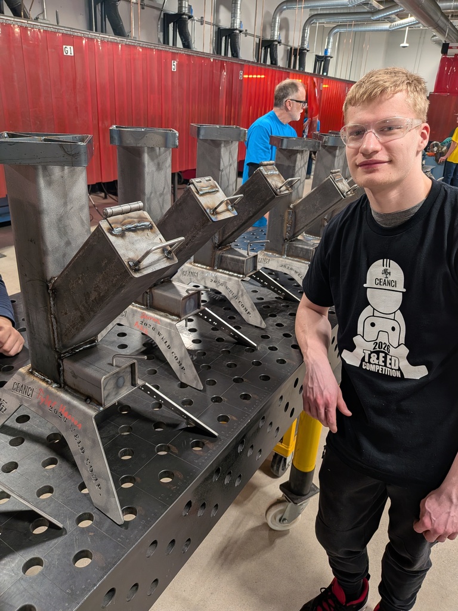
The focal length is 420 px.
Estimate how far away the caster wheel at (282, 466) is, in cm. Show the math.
Opposite edges: (276, 452), (276, 478)
True size ≈ 12.1 cm
Apparent size = 478 - 452 = 26 px
Depth = focal length · true size / apparent size = 420 · 12.1 / 26 = 195.5 cm
